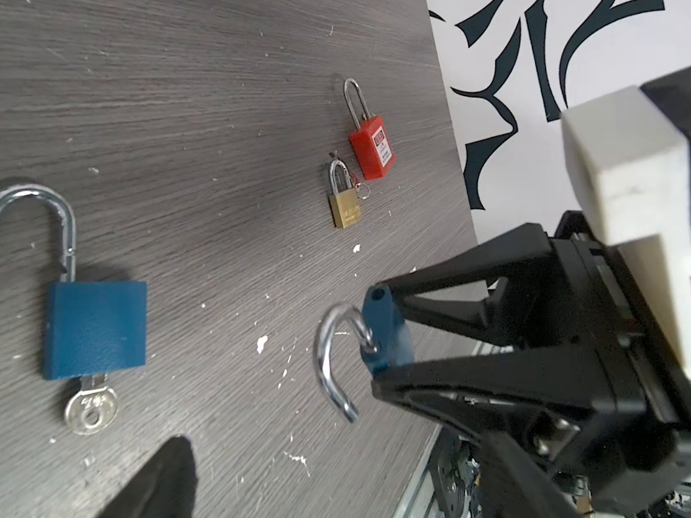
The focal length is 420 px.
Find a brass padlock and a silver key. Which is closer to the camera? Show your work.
Brass padlock: at (345, 199), depth ≈ 35.1 cm
Silver key: at (92, 408), depth ≈ 16.7 cm
Compare the depths: 16.7 < 35.1
Closer: silver key
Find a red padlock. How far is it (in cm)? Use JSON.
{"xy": [370, 140], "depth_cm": 38.1}
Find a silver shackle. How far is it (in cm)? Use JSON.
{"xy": [17, 191], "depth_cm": 16.0}
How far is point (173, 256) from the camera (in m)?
0.217
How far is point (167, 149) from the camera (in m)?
0.223
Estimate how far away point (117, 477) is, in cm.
17.9
